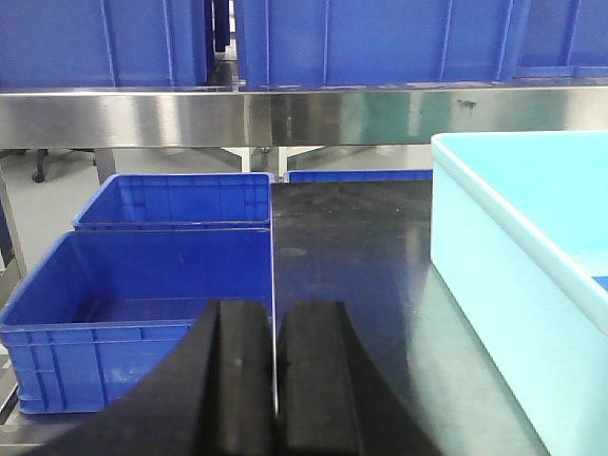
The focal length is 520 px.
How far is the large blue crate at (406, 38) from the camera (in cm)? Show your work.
Physical size ≈ 32.7 cm
Endpoints: (236, 38), (523, 38)
Apparent size = 523 - 236 = 287 px
Distance from the camera = focal length × physical size / apparent size = 520 × 32.7 / 287 = 59.2 cm
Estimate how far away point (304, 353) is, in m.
0.093
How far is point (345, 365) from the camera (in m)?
0.090
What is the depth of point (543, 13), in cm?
61.2
